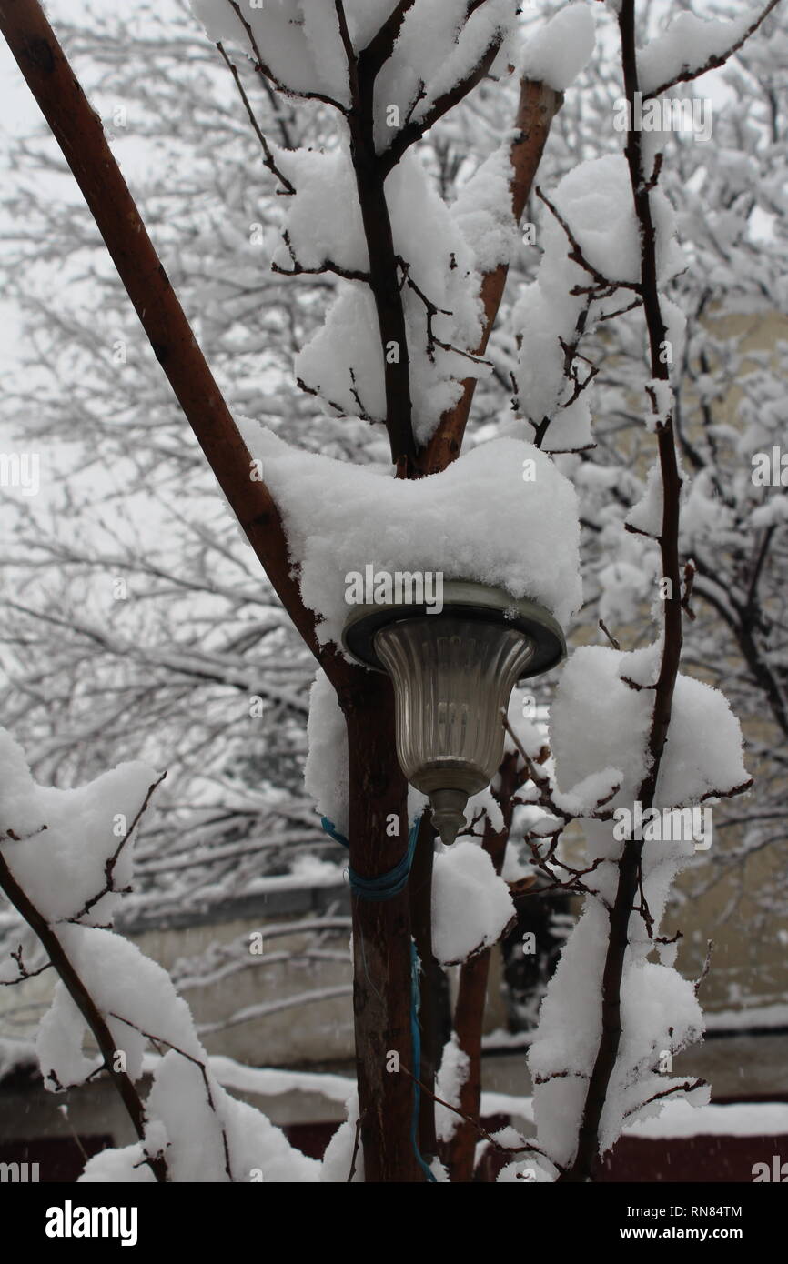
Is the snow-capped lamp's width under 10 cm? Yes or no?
No
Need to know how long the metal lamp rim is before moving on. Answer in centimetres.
Roughly 19.3 cm.
